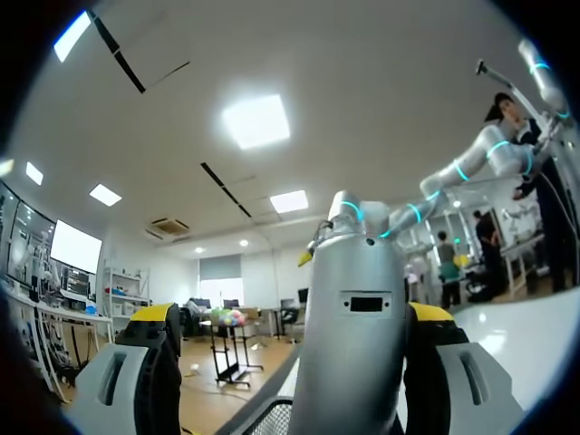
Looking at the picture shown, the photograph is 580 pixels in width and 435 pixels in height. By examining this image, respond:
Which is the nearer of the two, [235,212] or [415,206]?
[415,206]

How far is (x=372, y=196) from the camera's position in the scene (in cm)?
366.5

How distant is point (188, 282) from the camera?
16.023 ft

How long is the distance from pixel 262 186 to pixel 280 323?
348.1 centimetres

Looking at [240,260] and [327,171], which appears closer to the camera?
[327,171]

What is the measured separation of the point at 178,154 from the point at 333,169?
220.1 centimetres

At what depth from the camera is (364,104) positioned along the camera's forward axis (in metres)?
1.721

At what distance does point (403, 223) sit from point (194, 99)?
6.434 ft

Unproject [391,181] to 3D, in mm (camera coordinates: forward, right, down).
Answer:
(3211, 1803, -798)

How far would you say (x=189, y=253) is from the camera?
15.924 ft

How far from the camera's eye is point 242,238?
456.0 centimetres

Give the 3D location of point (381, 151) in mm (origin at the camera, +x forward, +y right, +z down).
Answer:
(2460, 1262, -1059)

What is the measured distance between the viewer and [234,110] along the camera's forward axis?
155.6cm

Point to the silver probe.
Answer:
(352, 326)

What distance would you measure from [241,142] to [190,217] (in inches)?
85.90

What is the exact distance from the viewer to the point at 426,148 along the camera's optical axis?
7.709ft

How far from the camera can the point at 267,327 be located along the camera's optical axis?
4490 mm

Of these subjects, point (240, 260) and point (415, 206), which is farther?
point (240, 260)
